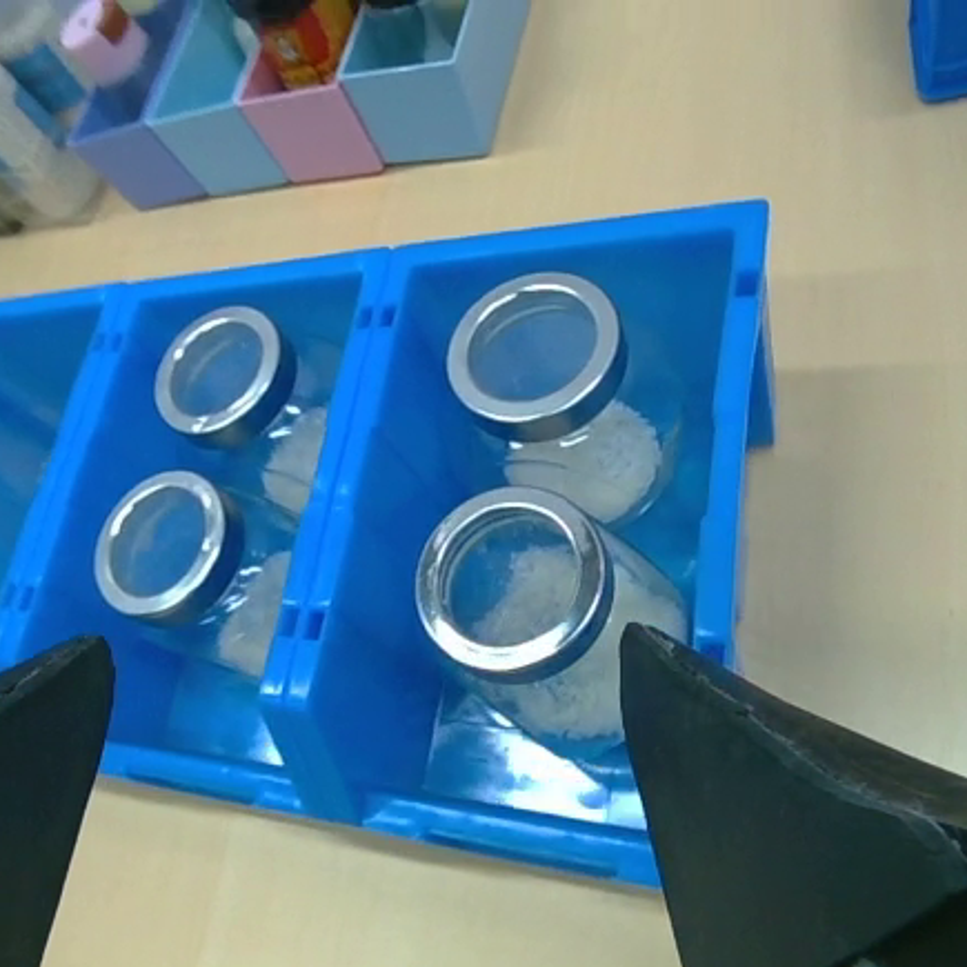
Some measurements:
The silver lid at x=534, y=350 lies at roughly 13.2 inches from the camera.
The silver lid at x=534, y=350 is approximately 2.5 inches in width.
